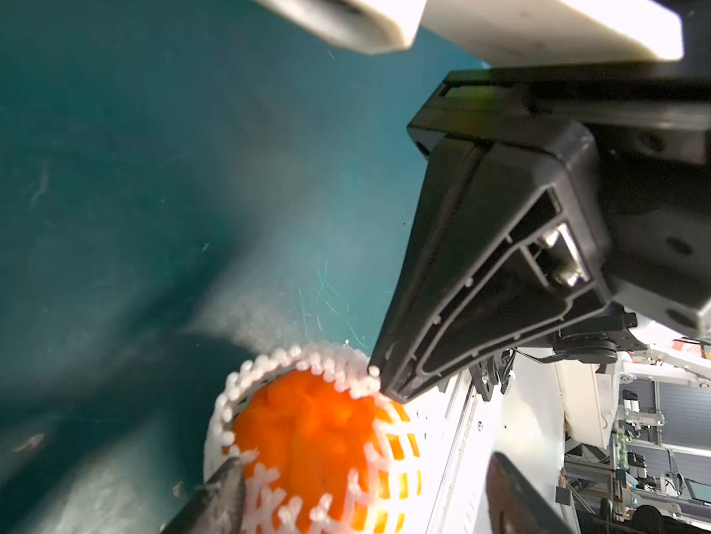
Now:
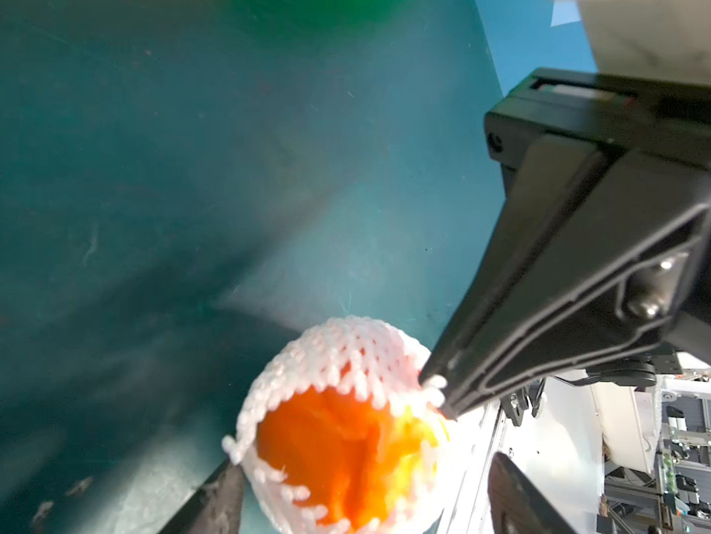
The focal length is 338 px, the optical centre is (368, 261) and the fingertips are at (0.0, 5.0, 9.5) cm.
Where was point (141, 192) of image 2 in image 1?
[99, 134]
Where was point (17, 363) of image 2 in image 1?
out of view
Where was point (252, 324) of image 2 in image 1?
[222, 284]
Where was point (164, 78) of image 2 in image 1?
[127, 11]
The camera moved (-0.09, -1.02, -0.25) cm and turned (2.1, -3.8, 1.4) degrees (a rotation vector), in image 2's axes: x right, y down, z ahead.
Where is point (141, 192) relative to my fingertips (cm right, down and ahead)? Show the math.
Match in image 1: (99, 134)
Lens distortion: small
Corrected for the turn = (99, 134) rotated by (-2.1, 3.8, -1.4) degrees = (134, 160)
Disparity in y = 160 - 192 = -32 px
Pixels from centre = 160 - 261 = -101 px
Depth = (focal length · move down - pixels from centre · move ahead) / disparity = (338 · (-1.02) - (-101) · (-0.25)) / (-32) = (-344.76 - 25.25) / (-32) = -370.01 / (-32) = 11.6 cm
Right of the camera ≈ -7.8 cm
Down from the camera ≈ -2.2 cm
Offset = (right, down, depth) - fingertips = (-7.8, -2.2, 11.6) - (0.0, 5.0, 9.5) = (-7.8, -7.2, 2.1) cm
Would the fingertips close on that exact spot? no
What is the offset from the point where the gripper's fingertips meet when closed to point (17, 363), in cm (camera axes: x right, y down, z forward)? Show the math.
Match in image 1: out of view, so can't triangulate
Depth by eye ≈ 9.5 cm
Right of the camera ≈ -9.9 cm
Down from the camera ≈ 2.7 cm
Offset = (right, down, depth) - fingertips = (-9.9, 2.7, 9.5) - (0.0, 5.0, 9.5) = (-9.9, -2.3, 0.0) cm
Would the fingertips close on that exact spot? no
